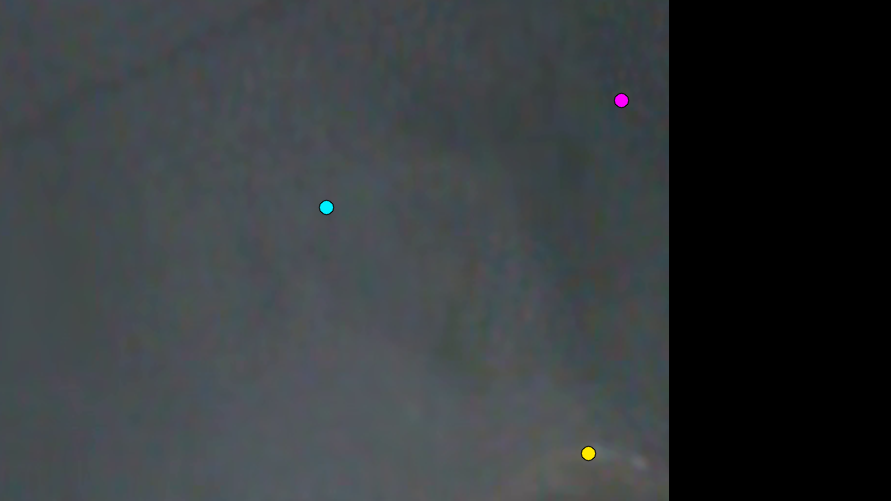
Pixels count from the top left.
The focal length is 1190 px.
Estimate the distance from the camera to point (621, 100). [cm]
Around 30.5 centimeters.
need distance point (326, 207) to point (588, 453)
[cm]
Around 10.1 centimeters.
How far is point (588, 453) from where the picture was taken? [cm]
Around 33.1 centimeters.
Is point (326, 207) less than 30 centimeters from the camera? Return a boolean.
False
